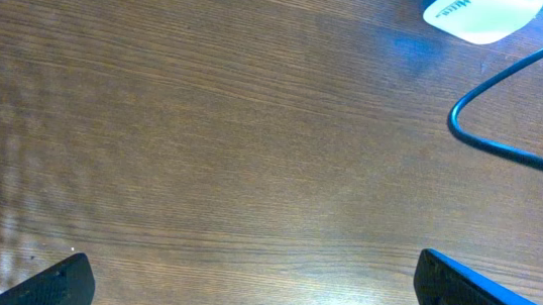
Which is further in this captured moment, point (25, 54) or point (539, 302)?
point (539, 302)

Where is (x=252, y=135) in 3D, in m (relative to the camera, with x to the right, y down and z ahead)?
(-0.020, -0.017, 0.335)

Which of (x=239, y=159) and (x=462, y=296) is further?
(x=239, y=159)

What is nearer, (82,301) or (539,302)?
(82,301)

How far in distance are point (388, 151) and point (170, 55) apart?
251 mm

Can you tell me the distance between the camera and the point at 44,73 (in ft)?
0.97

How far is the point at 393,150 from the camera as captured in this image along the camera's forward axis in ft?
1.20

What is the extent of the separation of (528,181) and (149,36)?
45.8cm

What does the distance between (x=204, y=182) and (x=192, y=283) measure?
0.10 meters

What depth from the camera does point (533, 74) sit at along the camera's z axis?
1.310 ft

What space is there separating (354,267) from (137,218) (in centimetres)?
23.5

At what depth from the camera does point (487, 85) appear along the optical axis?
0.39 m

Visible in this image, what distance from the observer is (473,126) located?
38.5 cm

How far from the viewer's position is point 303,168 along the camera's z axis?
13.64 inches

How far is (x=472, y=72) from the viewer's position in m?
0.38

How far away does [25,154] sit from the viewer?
0.961 ft

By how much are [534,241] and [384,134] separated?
0.24 m

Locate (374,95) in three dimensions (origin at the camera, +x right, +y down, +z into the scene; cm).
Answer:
(11.1, -6.2, 36.0)

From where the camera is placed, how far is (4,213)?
0.953 ft

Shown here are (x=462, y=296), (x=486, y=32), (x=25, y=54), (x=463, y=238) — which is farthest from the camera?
(x=463, y=238)

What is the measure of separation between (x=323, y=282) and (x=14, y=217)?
1.027 ft

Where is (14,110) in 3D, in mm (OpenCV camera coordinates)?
(-238, -39, 290)

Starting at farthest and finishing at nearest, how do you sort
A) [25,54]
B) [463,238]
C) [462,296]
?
[463,238]
[25,54]
[462,296]
